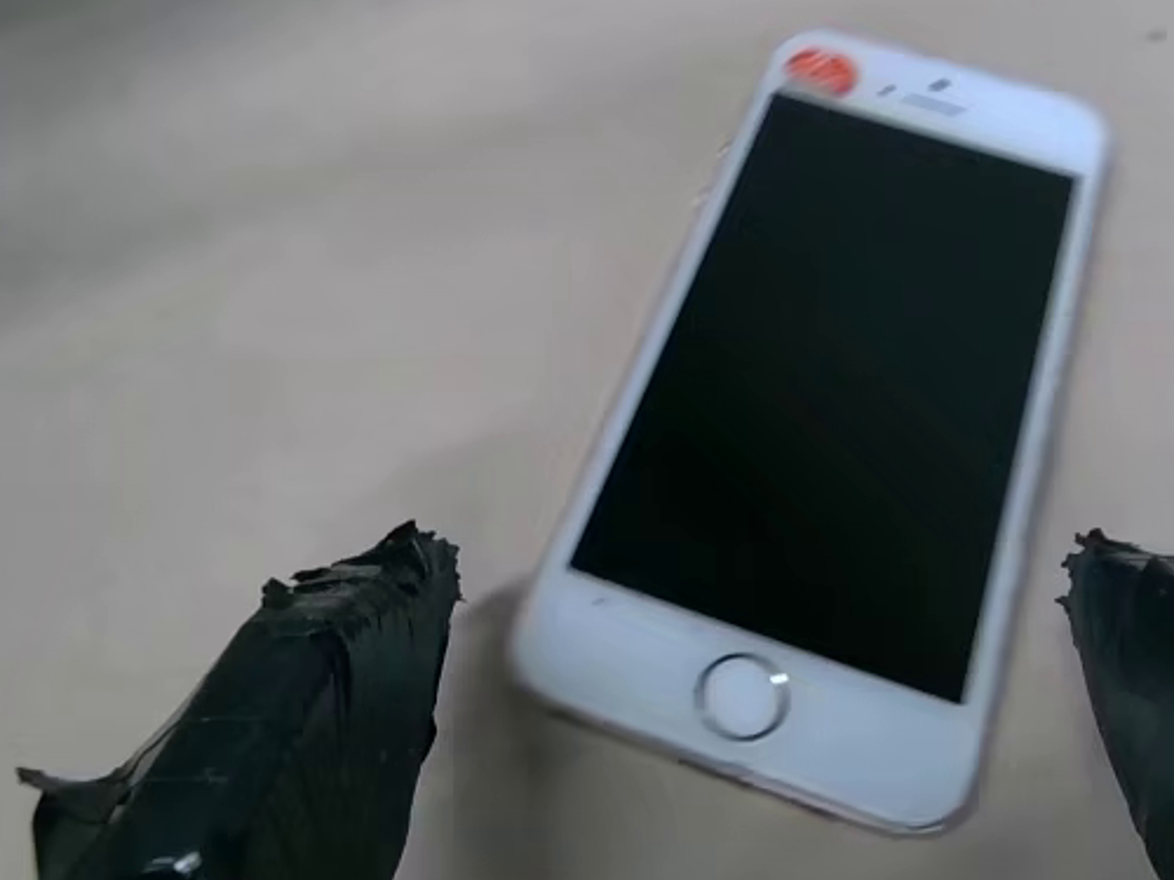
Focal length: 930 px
- Someone mistakenly called the smaller of these two the bigger one. Which did they call bigger, the white smartphone or the round home button @ (743, 691)?
= the round home button
- If a short strip of tape had to go all the way around its width, which is it more likely to reach around, the white smartphone or the round home button @ (743, 691)?
= the round home button
